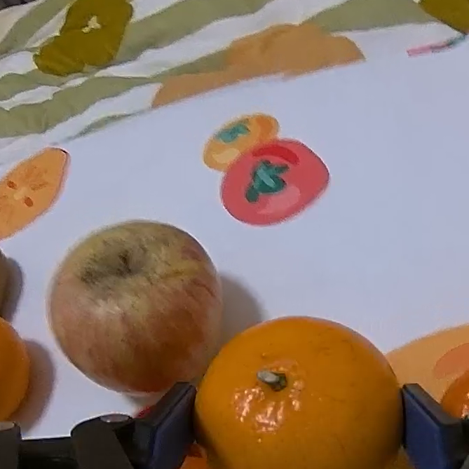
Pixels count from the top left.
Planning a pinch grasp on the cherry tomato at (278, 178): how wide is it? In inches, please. 2.3
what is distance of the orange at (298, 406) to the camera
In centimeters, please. 11.5
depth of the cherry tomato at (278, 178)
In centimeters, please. 28.0
